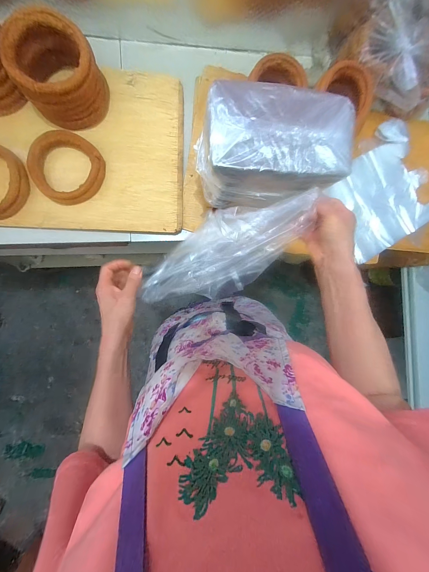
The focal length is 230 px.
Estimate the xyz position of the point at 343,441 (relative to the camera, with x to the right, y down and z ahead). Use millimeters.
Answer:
(106, 127, 190)

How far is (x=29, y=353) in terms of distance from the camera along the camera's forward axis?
51.64 inches

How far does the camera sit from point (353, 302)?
0.329 meters

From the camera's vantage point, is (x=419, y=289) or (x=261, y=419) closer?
(x=261, y=419)

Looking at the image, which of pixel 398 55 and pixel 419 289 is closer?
pixel 398 55

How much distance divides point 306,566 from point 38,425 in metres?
1.729

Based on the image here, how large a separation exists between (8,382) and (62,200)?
1.290 meters

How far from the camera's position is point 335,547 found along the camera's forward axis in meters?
0.138

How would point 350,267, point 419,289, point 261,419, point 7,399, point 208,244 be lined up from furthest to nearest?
point 7,399 > point 419,289 > point 208,244 > point 350,267 > point 261,419

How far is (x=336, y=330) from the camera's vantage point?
0.343 m

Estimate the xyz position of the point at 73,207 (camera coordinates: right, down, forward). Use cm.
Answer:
(-33.8, -18.9, 55.8)

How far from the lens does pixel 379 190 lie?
678mm

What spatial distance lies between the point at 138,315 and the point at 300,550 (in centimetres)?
127.7

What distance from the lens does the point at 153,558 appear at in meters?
0.152

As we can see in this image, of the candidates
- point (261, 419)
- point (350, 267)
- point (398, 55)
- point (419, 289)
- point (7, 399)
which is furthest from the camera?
point (7, 399)

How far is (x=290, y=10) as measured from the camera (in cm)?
66.7

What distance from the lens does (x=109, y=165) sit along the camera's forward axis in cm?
57.9

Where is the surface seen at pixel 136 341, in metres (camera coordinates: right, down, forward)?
(-0.440, 0.312, 1.315)

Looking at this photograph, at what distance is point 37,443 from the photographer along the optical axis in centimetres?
133.0

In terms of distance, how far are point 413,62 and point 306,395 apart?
81.9 cm

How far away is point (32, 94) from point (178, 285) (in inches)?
20.05

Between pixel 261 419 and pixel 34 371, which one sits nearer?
pixel 261 419

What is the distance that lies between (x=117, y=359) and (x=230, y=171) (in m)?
0.355
